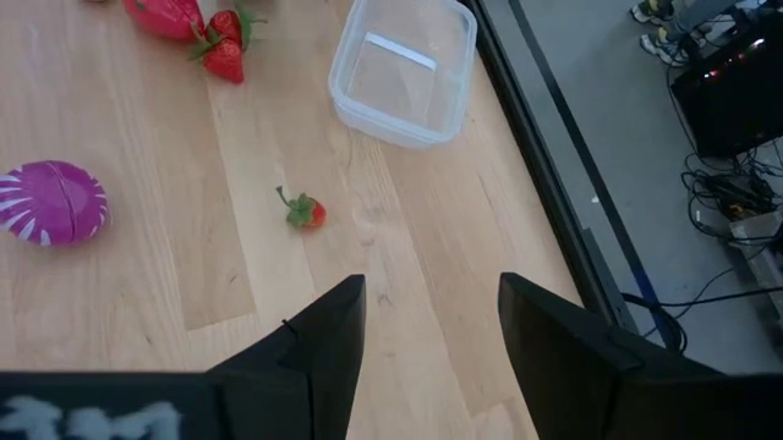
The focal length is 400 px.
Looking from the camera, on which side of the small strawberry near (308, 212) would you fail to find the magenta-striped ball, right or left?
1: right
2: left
1
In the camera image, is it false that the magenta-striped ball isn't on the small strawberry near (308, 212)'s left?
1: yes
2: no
1
